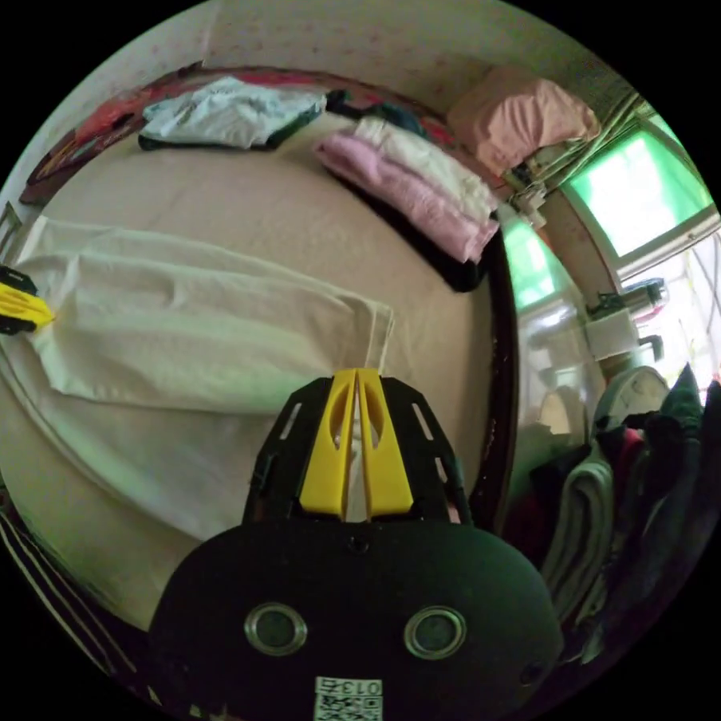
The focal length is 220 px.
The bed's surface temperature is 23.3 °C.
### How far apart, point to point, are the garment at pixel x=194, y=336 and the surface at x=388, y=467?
18.3 cm

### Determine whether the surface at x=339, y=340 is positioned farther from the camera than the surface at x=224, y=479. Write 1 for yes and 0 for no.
1

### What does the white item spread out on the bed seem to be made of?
It seems to be made of fabric.

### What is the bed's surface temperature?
23.3 °C

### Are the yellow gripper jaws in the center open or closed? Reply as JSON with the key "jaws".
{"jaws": "closed"}

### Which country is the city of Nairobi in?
Kenya

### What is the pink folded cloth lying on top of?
The pink folded cloth is lying on top of a black cloth.

